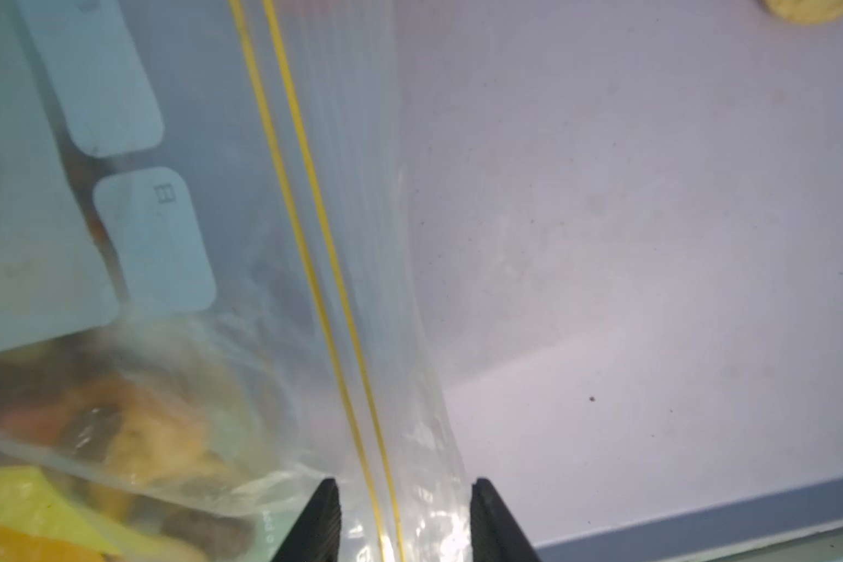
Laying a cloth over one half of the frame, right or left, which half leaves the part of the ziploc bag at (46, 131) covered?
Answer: Left.
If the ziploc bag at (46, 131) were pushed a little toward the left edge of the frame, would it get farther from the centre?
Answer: Yes.
